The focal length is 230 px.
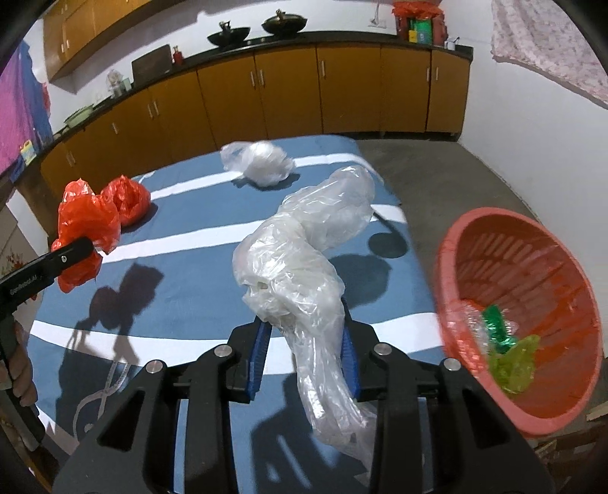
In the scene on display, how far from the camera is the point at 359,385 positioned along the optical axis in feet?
0.201

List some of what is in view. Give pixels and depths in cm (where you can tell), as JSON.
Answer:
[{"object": "white bag", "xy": [266, 162], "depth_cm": 26.9}, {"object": "red basket", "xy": [532, 274]}, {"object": "clear bag", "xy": [300, 266]}]

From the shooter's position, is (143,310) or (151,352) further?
(143,310)

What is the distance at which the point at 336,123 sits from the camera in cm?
144.2

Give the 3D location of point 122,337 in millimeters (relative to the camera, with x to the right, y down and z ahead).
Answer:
(-176, 87, 165)

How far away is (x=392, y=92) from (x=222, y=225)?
5.227 feet

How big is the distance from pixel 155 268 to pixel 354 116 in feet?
5.196

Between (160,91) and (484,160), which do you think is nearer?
(160,91)

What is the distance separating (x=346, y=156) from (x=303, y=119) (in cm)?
129.9

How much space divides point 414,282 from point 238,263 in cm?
14.1

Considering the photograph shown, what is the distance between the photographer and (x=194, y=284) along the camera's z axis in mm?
204

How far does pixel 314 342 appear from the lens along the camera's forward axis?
0.282 ft

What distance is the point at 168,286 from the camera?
0.205m

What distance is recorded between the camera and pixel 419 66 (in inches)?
42.72

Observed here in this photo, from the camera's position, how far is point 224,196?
30.0 centimetres

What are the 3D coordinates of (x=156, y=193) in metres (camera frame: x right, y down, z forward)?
(-0.256, -0.095, 0.344)

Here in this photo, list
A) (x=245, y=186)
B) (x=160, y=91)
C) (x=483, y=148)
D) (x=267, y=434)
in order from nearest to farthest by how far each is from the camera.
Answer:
(x=267, y=434) → (x=245, y=186) → (x=160, y=91) → (x=483, y=148)

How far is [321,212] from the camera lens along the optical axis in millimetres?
115
